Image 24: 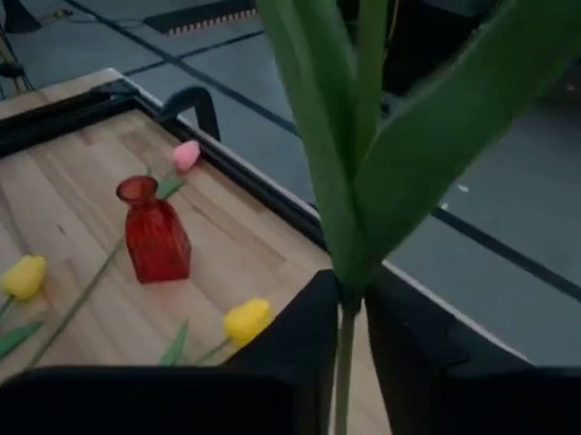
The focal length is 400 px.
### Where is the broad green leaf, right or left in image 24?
Right.

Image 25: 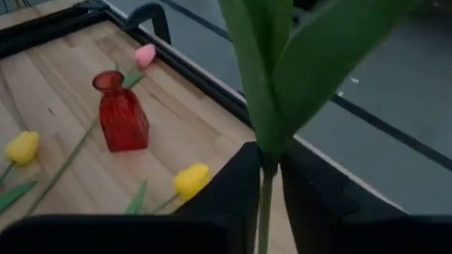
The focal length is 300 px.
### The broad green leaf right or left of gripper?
Right.

